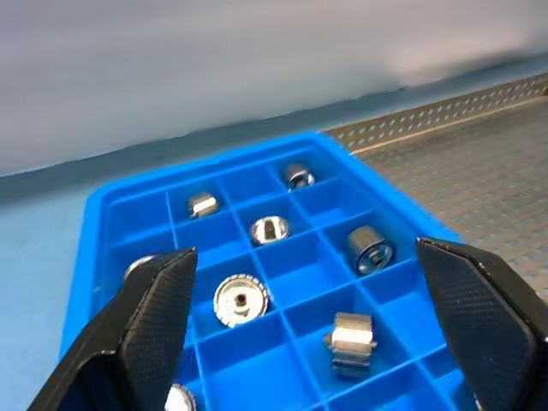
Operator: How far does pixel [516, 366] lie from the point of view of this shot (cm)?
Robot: about 6.3 centimetres
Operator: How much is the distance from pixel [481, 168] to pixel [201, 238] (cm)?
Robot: about 33.8 centimetres
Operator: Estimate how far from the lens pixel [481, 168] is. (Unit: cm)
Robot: about 40.0 centimetres
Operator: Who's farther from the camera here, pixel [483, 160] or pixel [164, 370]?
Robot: pixel [483, 160]
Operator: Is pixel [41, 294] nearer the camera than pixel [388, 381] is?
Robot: no
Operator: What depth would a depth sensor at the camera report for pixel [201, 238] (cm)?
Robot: about 27.9 centimetres
